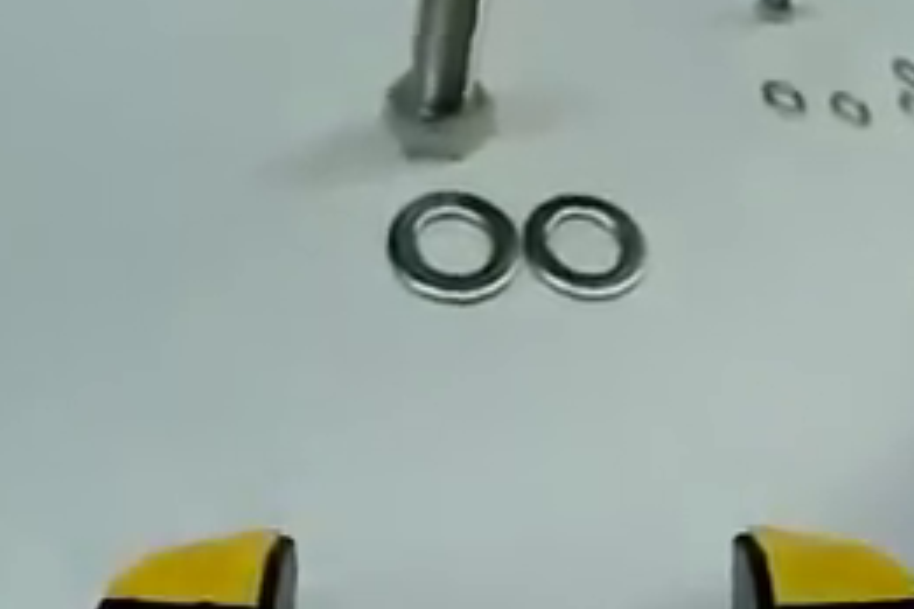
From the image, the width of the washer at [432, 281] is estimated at 0.037 m.
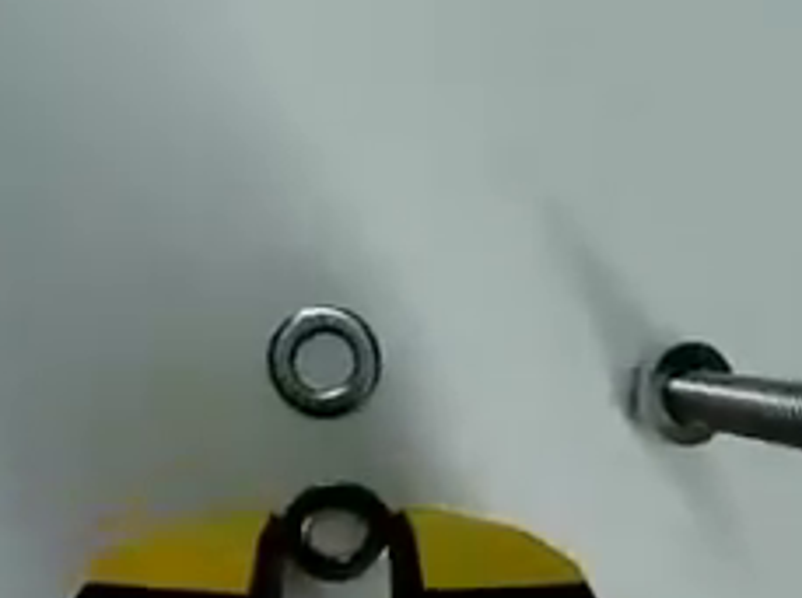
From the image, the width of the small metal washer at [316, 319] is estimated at 0.019 m.
